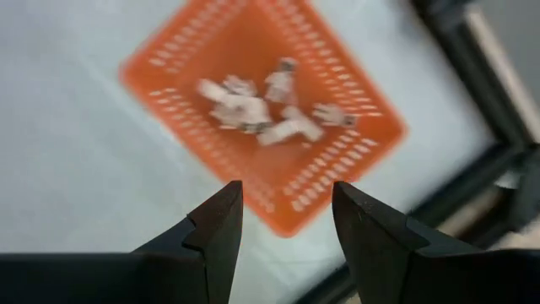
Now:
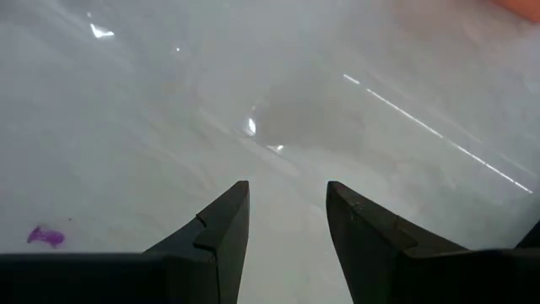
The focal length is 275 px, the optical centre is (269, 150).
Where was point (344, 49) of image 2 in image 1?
[96, 151]
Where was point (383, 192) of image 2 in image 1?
hidden
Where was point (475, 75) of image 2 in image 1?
hidden
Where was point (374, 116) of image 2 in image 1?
[114, 222]
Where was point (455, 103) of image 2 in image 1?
hidden
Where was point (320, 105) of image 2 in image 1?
[59, 196]
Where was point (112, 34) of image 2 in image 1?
out of view
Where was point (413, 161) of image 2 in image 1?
hidden
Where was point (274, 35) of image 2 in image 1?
[20, 111]
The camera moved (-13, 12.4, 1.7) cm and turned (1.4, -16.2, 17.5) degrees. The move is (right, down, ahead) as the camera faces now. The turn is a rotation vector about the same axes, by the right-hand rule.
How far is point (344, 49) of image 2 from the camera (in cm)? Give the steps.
In image 1: (96, 151)
Lens distortion: small
Corrected for the turn = (96, 151) rotated by (-1.4, 16.2, -17.5) degrees = (197, 192)
Parallax in x = 197 - 344 = -147 px
Pixels from centre = 197 - 269 = -72 px
Depth = (focal length * move right - pixels from centre * move ahead) / parallax = (275 * (-13) - (-72) * 1.7) / (-147) = (-3575 - (-122.4)) / (-147) = -3452.6 / (-147) = 23.5 cm
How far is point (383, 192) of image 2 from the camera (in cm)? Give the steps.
In image 1: hidden, so can't triangulate
Estimated depth ~ 24.9 cm
